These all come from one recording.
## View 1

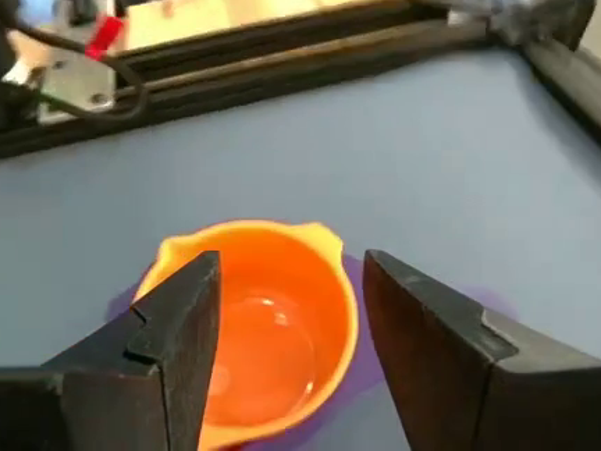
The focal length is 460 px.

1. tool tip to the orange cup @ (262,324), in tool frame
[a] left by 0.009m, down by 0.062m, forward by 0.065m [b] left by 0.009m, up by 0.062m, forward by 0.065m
[a] left by 0.009m, down by 0.062m, forward by 0.065m
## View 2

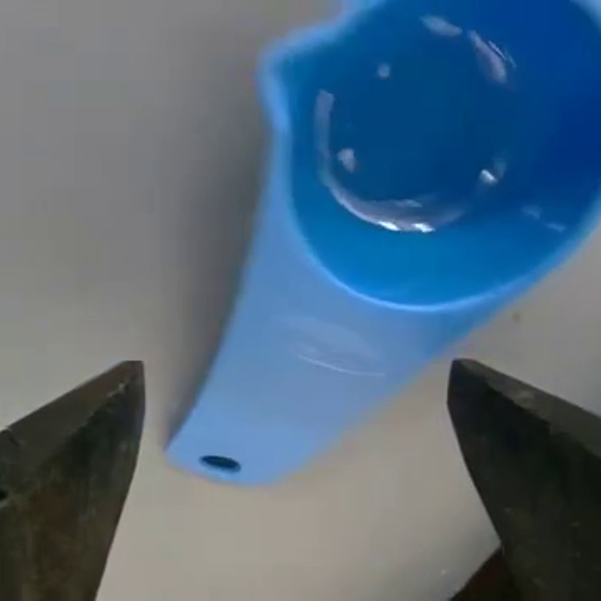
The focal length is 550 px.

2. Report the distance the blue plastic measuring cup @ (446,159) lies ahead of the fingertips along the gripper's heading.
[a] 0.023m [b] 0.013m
[a] 0.023m
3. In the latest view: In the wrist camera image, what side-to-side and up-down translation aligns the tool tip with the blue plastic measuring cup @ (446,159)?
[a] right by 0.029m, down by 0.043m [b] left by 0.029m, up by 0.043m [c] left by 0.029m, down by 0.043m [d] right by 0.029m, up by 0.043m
[d] right by 0.029m, up by 0.043m
